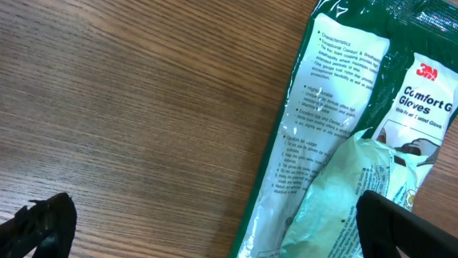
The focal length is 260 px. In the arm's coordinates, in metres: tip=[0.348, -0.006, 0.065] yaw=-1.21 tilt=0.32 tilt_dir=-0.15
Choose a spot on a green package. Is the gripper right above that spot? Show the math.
Green package: pixel (384, 77)
Where the gripper would land: (201, 145)
Error right in the image ≈ 0.116 m
Error up in the image ≈ 0.045 m
Image right, in the arm's axes = (cos(yaw), sin(yaw)) = (cos(-1.21), sin(-1.21)) = (0.353, -0.936)
Image up, in the arm's axes = (-sin(yaw), cos(yaw)) = (0.936, 0.353)
Move = error right × image right + error up × image up = 0.116 × (0.353, -0.936) + 0.045 × (0.936, 0.353) = (0.083, -0.093) m
New position = tip + move = (0.348, -0.006) + (0.083, -0.093) = (0.431, -0.099) m
Distance to move = √(0.083² + (-0.093)²) = 0.125 m
Lined up (within 0.02 m)? 0.125 ≥ 0.02, so no
